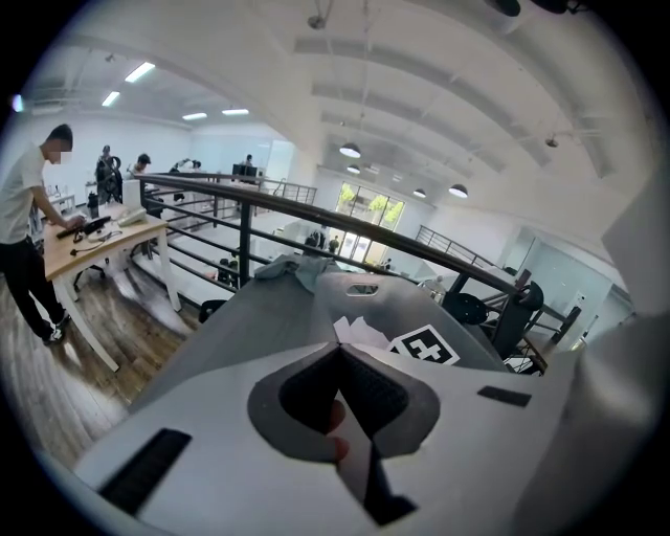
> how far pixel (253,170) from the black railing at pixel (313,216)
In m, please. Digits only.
3.89
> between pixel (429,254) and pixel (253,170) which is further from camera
pixel (253,170)
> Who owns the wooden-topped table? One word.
Unknown
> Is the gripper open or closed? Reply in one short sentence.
The gripper looks nearly closed, with its tips together.
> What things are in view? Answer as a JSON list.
["person", "table", "railing", "ceiling lights", "window", "gripper", "grey bin", "black and white marker", "wood floor"]
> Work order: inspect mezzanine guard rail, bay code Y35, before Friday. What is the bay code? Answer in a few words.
Bay code Y35
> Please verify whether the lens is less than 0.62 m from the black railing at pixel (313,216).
No.
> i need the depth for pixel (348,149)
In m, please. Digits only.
3.21
